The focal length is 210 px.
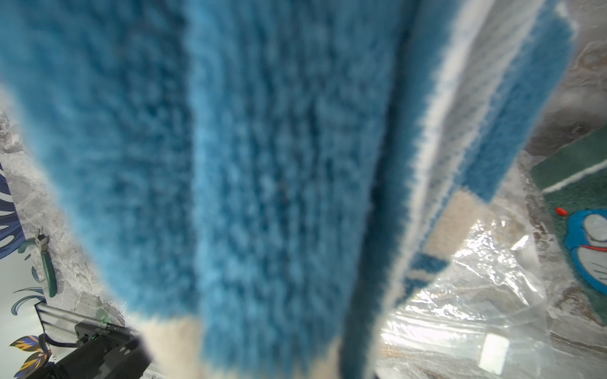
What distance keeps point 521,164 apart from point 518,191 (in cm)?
1.9

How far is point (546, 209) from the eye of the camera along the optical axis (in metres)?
0.151

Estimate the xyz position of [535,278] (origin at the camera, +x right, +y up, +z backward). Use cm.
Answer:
(17.8, -6.4, -15.9)

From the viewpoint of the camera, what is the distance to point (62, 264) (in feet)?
1.402

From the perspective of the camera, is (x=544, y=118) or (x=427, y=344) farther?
(x=427, y=344)

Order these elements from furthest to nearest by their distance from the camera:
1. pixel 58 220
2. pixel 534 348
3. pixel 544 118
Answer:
1. pixel 58 220
2. pixel 534 348
3. pixel 544 118

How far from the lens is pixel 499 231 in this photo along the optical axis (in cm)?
16.3

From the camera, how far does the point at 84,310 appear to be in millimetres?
439

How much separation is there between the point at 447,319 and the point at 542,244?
8.9 cm

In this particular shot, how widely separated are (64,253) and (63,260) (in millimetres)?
22

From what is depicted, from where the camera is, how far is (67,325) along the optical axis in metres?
0.474

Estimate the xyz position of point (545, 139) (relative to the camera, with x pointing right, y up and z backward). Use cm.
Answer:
(17.0, 3.1, -14.5)

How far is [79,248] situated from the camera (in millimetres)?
389

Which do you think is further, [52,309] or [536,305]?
[52,309]

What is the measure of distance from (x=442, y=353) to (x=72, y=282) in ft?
2.084

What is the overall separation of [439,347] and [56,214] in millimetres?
620

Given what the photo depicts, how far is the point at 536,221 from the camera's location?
6.06 inches

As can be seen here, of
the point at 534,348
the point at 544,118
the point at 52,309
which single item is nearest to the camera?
the point at 544,118

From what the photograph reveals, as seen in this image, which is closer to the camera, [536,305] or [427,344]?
[536,305]

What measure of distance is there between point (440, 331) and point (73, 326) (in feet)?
2.279

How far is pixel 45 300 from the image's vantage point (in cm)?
49.2

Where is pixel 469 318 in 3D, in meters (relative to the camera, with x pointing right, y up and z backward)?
(0.145, -0.103, -0.179)

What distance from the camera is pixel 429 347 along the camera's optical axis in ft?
0.638
